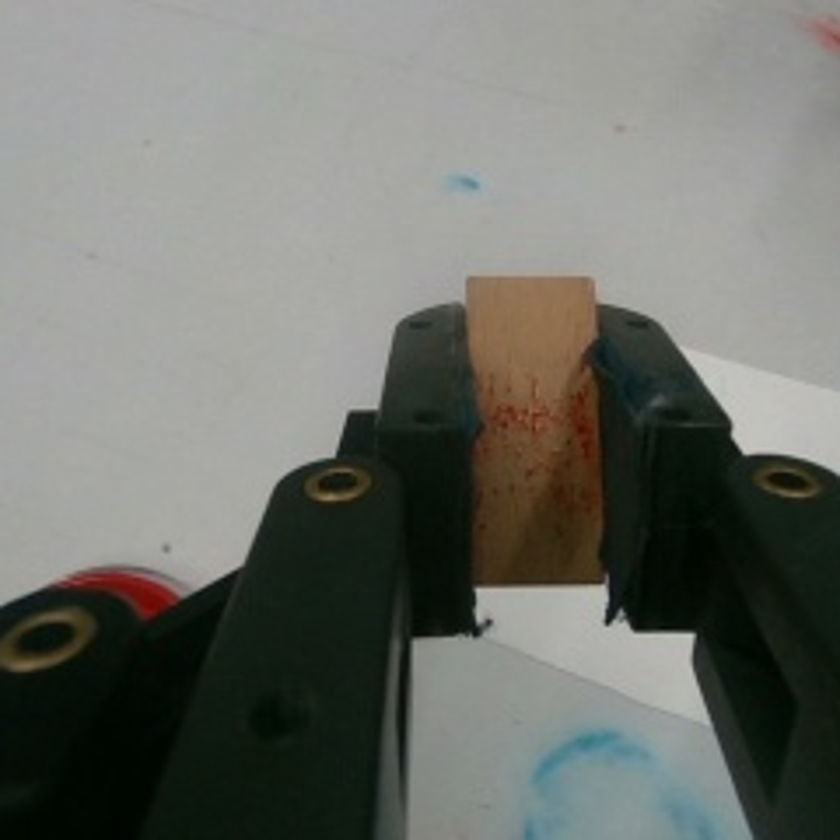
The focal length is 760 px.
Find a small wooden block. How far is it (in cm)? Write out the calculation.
Position in the image: (537, 323)
Opposite edges: (531, 279), (540, 584)
Apparent size = sqrt((540 - 531)**2 + (584 - 279)**2) = 305 px
Real size ~ 4.1 cm
Depth = focal length * real size / apparent size = 760 * 4.1 / 305 = 10.2 cm
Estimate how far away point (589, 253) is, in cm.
25.0
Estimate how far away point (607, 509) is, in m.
0.097
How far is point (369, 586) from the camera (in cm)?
6.3
